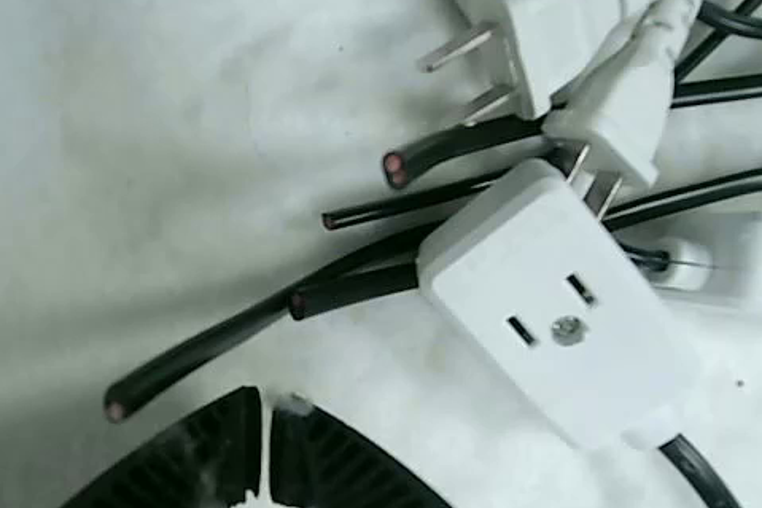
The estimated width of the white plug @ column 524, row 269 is 1.1 inches.
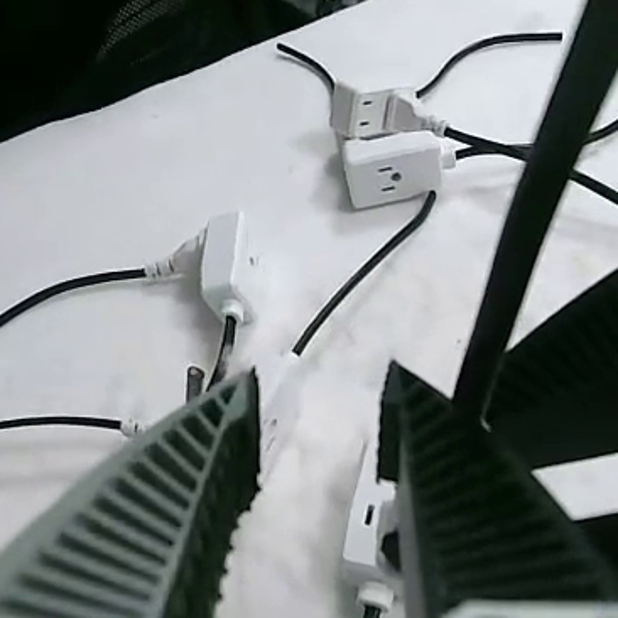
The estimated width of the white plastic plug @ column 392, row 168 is 1.2 inches.
